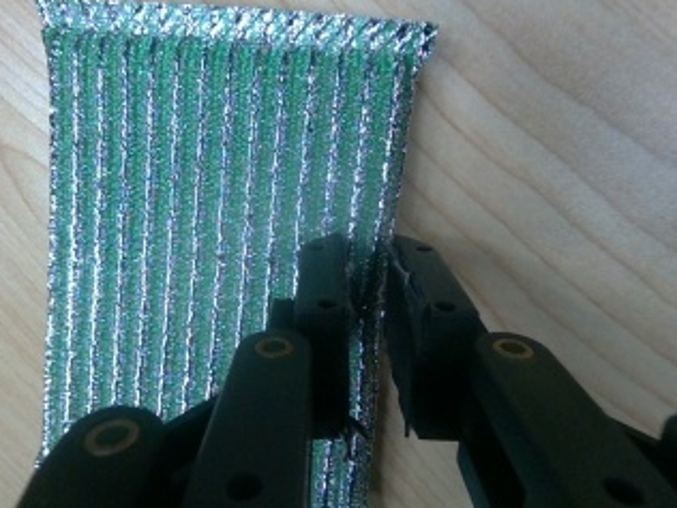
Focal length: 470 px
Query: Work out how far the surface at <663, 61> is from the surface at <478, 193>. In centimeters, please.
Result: 4.8 cm
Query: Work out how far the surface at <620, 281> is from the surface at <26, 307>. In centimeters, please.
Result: 16.5 cm
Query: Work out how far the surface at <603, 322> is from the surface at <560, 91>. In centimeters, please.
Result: 5.6 cm
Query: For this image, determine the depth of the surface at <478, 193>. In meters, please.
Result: 0.116 m
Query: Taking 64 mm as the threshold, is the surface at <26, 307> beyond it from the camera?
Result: yes
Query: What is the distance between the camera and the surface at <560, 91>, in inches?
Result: 4.3 in
